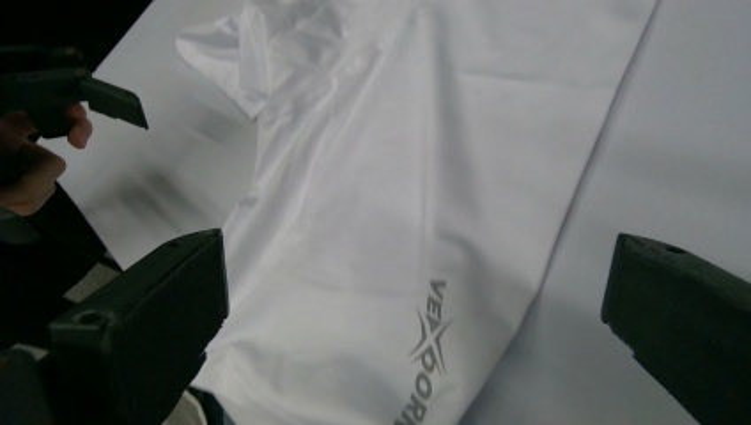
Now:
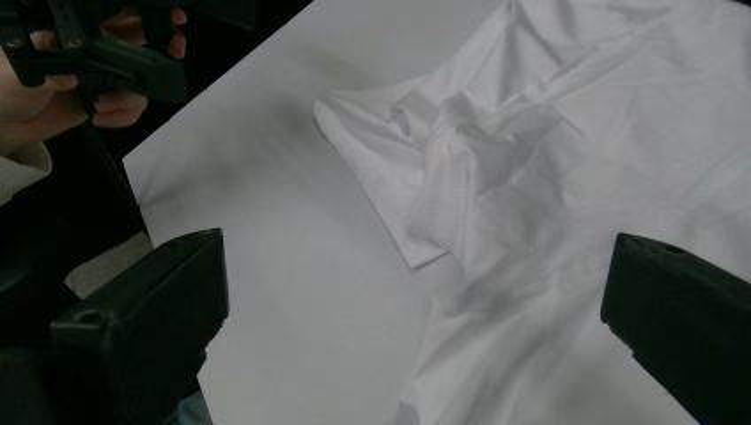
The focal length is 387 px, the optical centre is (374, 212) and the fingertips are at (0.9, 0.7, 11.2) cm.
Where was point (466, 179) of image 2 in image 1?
[261, 31]
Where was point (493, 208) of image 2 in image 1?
[281, 45]
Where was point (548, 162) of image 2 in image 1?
[329, 13]
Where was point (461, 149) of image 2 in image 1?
[254, 12]
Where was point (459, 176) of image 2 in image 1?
[257, 29]
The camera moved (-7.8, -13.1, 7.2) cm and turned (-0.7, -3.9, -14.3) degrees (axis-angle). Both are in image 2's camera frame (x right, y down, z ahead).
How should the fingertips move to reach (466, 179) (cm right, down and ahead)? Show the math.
In image 1: (261, 31)
Lens distortion: small
With the camera's turn undone = (261, 31) rotated by (0.7, 3.9, 14.3) degrees = (336, 9)
Shift in y = 9 - 179 = -170 px
Pixels from centre = 9 - 212 = -203 px
Depth = (focal length * move down - pixels from centre * move ahead) / shift = (387 * (-13.1) - (-203) * 7.2) / (-170) = (-5069.7 - (-1461.6)) / (-170) = -3608.1 / (-170) = 21.2 cm
Right of the camera = (x - centre x) * depth / focal length = (466 - 374) * 21.2 / 387 = 5.0 cm
Down from the camera = (y - centre y) * depth / focal length = (179 - 212) * 21.2 / 387 = -1.8 cm
From the fingertips = (right, down, depth) - fingertips = (5.0, -1.8, 21.2) - (0.9, 0.7, 11.2) = (4.1, -2.5, 10.0) cm
Between the fingers? no
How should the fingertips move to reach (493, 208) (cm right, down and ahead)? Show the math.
In image 1: (281, 45)
Lens distortion: small
With the camera's turn undone = (281, 45) rotated by (0.7, 3.9, 14.3) degrees = (352, 27)
Shift in y = 27 - 208 = -181 px
Pixels from centre = 27 - 212 = -185 px
Depth = (focal length * move down - pixels from centre * move ahead) / shift = (387 * (-13.1) - (-185) * 7.2) / (-181) = (-5069.7 - (-1332)) / (-181) = -3737.7 / (-181) = 20.7 cm
Right of the camera = (x - centre x) * depth / focal length = (493 - 374) * 20.7 / 387 = 6.4 cm
Down from the camera = (y - centre y) * depth / focal length = (208 - 212) * 20.7 / 387 = -0.2 cm
From the fingertips = (right, down, depth) - fingertips = (6.4, -0.2, 20.7) - (0.9, 0.7, 11.2) = (5.5, -0.9, 9.5) cm
Between the fingers? no
